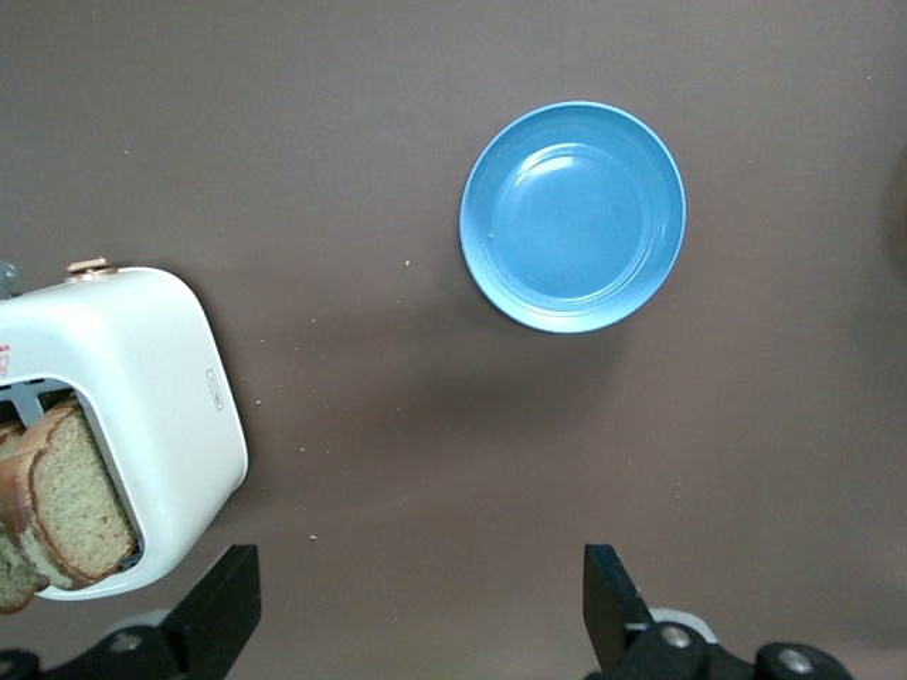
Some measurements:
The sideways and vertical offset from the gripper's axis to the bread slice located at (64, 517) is 22.9 centimetres left and 5.6 centimetres down.
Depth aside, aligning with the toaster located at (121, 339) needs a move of 22.1 centimetres left and 4.8 centimetres up.
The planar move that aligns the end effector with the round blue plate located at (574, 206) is 11.4 centimetres right and 15.8 centimetres up.
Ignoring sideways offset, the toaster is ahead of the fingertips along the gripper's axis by 21.4 centimetres.
